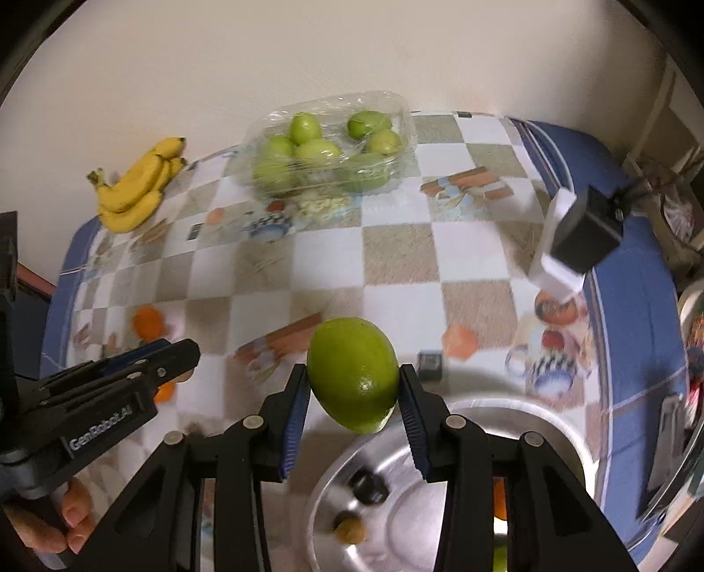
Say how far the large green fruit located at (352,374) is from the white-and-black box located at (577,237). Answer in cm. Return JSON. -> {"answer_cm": 18}
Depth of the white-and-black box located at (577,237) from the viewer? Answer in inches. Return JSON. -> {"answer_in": 6}
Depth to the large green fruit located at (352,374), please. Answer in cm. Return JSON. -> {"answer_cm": 10}
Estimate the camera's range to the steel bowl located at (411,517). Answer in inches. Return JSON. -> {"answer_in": 6}
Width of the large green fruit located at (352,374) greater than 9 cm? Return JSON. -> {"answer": false}
